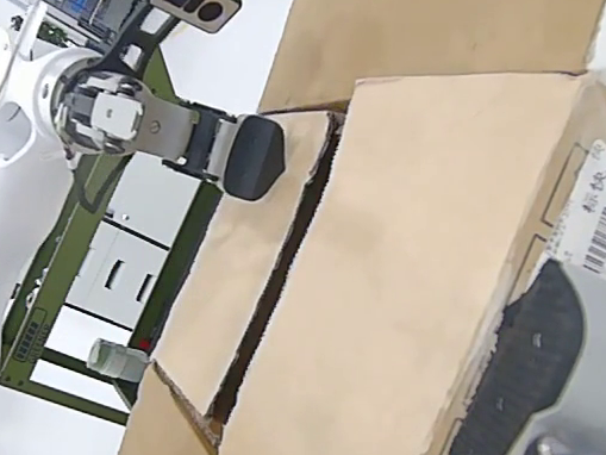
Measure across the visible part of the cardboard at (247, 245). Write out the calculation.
Physical span ~ 22.1 cm
Edge pixels: (183, 396), (304, 114)
Span in the image = sqrt((304 - 183)**2 + (396 - 114)**2) = 307 px
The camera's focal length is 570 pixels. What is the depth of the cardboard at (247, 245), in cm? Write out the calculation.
Distance = focal length * physical span / span in the image = 570 * 22.1 / 307 = 41.0 cm
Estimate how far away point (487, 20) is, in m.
0.26
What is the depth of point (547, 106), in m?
0.21
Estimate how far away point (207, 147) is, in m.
0.39
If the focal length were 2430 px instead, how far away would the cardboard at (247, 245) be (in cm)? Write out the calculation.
Distance = focal length * physical span / span in the image = 2430 * 22.1 / 307 = 174.9 cm
